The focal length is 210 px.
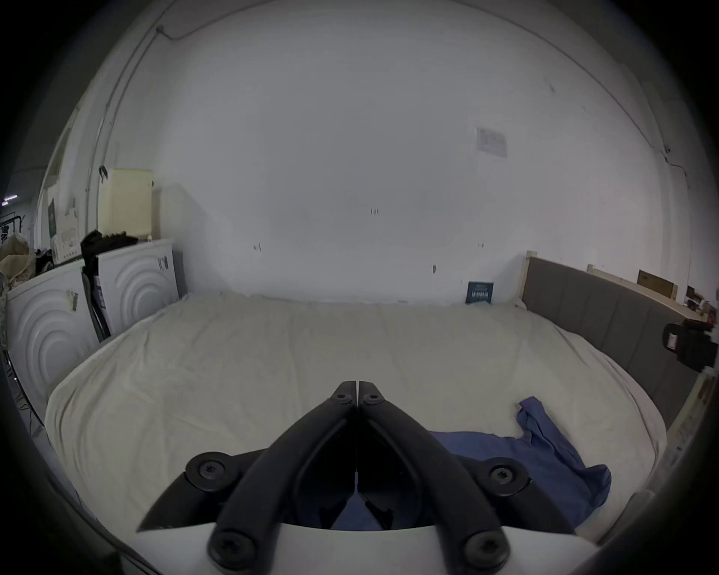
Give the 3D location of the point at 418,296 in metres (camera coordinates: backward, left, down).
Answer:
(-1.137, -0.322, 0.044)

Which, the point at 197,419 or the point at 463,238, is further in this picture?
the point at 463,238

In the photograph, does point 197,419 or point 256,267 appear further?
point 256,267

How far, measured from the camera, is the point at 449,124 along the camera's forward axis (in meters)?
0.870

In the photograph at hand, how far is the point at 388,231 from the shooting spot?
1.047 metres

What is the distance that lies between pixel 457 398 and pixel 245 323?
74.2 centimetres

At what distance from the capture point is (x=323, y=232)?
3.465 ft

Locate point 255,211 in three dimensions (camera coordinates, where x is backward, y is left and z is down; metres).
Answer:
(-1.030, 0.569, -0.420)

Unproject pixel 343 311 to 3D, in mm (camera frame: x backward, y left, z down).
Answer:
(-918, 72, 98)

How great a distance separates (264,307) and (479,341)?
2.908 ft

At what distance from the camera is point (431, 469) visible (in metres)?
0.044

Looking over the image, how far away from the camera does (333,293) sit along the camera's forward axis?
1140 millimetres

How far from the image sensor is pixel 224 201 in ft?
3.322

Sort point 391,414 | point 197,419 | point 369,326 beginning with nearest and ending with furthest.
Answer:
point 391,414 < point 197,419 < point 369,326

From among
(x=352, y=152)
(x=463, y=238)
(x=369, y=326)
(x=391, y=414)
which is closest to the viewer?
(x=391, y=414)

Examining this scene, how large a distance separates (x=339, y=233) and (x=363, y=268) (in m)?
0.218

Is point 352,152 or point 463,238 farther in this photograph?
point 463,238

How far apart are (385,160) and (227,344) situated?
1055mm

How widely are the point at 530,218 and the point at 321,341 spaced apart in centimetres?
135.6

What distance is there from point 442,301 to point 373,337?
0.607m

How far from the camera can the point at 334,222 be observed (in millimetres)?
1041

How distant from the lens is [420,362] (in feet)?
1.865

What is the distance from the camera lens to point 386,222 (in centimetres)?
103.6
